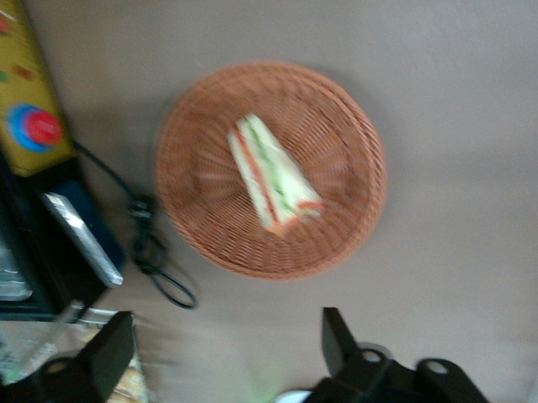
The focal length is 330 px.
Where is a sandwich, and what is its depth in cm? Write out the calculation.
Pixel: (273, 176)
Opposite edges: (246, 185), (291, 160)
Size in the image = √((291 − 246)² + (185 − 160)²) = 51 px
Real size ≈ 6.1 cm
Depth = focal length × real size / size in the image = 330 × 6.1 / 51 = 39.5 cm
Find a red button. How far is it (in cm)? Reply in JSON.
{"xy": [38, 128], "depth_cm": 40.4}
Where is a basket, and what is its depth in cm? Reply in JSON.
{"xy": [336, 117], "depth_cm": 39.1}
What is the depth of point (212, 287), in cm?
56.6
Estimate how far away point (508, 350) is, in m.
0.530
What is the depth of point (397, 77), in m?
0.386
